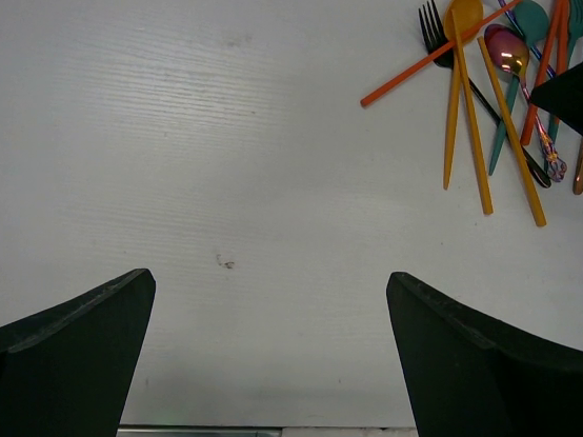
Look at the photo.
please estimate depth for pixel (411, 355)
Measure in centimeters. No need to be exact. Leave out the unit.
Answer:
12
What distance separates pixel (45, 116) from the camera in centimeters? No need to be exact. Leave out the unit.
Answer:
32
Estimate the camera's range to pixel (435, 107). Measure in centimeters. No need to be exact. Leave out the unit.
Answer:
38
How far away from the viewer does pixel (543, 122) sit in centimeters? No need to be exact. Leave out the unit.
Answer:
40
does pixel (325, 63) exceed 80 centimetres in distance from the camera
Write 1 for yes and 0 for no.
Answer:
0
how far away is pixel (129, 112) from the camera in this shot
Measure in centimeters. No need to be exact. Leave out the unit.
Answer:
33
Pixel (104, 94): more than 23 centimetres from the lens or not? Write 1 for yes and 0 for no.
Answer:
1
